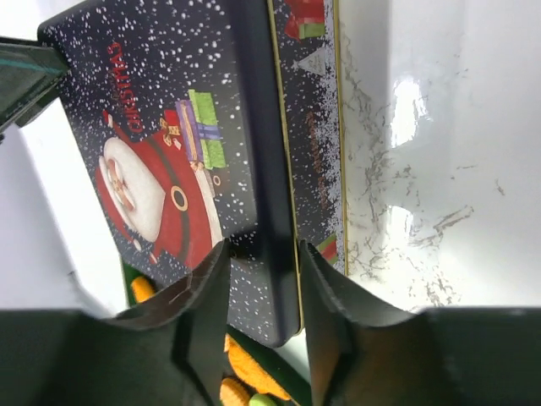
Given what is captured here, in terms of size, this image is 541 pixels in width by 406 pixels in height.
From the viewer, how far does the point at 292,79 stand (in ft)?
0.394

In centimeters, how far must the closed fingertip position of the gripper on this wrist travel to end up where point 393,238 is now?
6.6

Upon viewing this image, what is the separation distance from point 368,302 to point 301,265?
0.045m

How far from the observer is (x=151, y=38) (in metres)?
0.128

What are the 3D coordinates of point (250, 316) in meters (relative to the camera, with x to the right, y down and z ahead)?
(-0.009, 0.053, 0.154)

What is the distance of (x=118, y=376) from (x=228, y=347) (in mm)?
270

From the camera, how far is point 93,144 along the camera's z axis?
19.9cm

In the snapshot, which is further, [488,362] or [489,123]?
[489,123]

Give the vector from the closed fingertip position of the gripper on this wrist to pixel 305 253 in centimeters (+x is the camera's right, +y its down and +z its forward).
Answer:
(1.6, -0.2, -2.4)

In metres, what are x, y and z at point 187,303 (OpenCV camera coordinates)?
(-0.020, 0.024, 0.081)

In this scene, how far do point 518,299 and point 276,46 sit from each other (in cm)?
13.8

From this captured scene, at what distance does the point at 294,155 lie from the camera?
5.08 inches

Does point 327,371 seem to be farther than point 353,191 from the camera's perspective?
No

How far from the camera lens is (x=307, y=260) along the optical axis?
0.117 m

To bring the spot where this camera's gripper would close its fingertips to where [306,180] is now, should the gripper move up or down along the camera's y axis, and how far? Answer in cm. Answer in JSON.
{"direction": "up", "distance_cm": 3.0}

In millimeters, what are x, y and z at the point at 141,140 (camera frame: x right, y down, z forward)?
(-62, -31, 161)

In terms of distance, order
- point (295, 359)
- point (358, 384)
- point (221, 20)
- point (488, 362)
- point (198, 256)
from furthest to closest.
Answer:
point (295, 359) → point (198, 256) → point (221, 20) → point (358, 384) → point (488, 362)

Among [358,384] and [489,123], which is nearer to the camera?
[358,384]

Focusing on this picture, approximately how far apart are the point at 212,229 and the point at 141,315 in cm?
7.9

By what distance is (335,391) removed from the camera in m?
0.070

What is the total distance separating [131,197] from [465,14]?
178 millimetres

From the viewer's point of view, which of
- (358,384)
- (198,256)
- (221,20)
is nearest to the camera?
(358,384)

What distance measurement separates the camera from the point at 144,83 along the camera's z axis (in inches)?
5.57

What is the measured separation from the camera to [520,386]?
0.097ft

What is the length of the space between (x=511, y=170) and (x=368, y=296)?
81 millimetres

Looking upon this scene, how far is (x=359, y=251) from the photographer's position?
0.181m

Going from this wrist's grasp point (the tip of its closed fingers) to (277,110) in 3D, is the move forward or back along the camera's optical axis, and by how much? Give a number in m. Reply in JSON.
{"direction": "back", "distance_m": 0.032}
